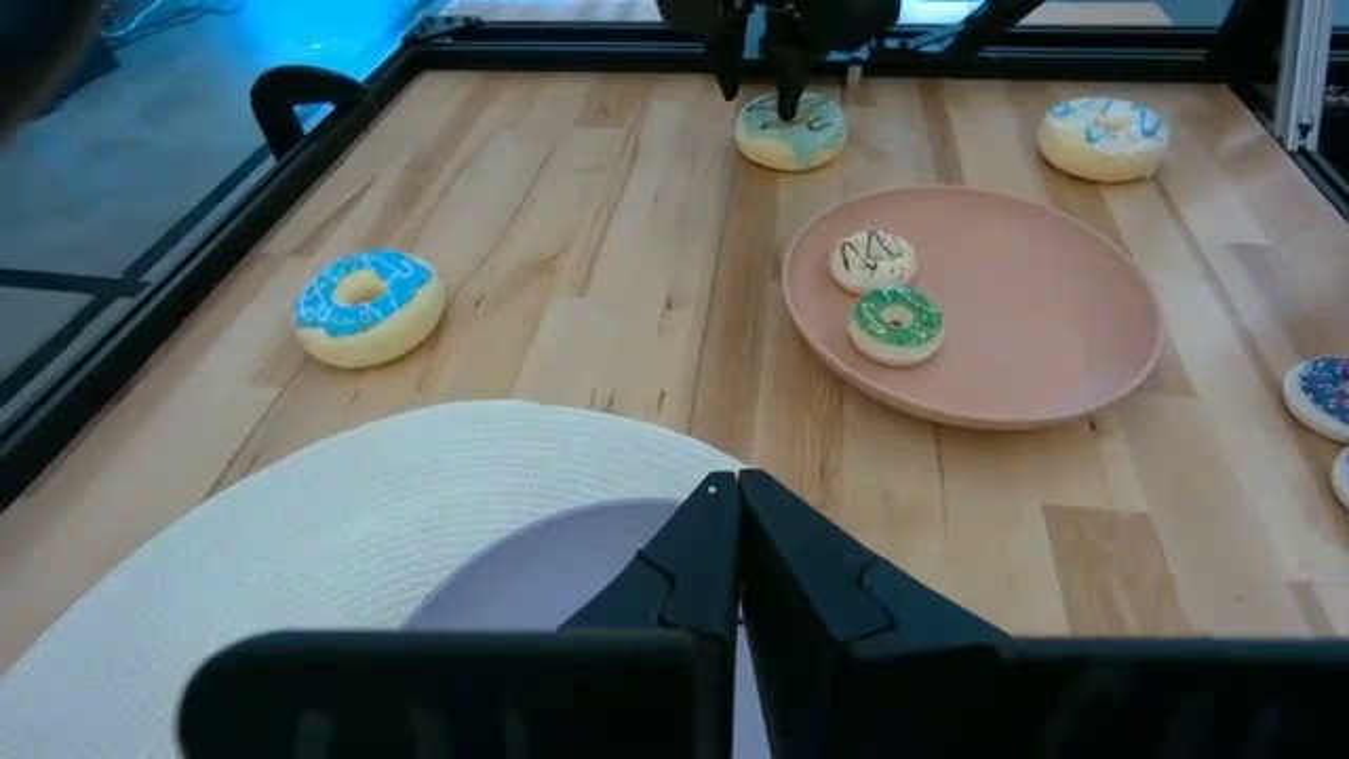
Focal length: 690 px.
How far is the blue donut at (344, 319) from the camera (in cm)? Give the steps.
Actual span ≈ 7.5 cm
Opposite edges: (295, 324), (419, 261)
Span in the image = sqrt((419 - 295)^2 + (324 - 261)^2) = 139 px
Depth = focal length * actual span / span in the image = 690 * 7.5 / 139 = 37.2 cm
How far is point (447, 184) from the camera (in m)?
0.52
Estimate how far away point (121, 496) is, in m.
0.33
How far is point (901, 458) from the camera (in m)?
0.33
